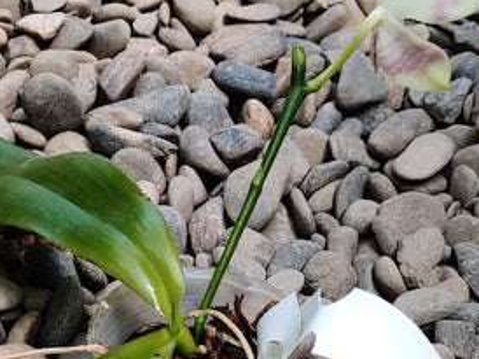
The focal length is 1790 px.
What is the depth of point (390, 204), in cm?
95.5
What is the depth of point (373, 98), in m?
1.014
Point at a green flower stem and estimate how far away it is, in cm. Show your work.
Pixel: (275, 144)
Endpoints: (180, 347), (380, 7)
Apparent span = √((380 − 180)² + (347 − 7)²) = 394 px
Physical span ≈ 16.5 cm
Depth = focal length × physical span ÷ apparent span = 1790 × 16.5 ÷ 394 = 75.0 cm
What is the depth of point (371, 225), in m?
0.956
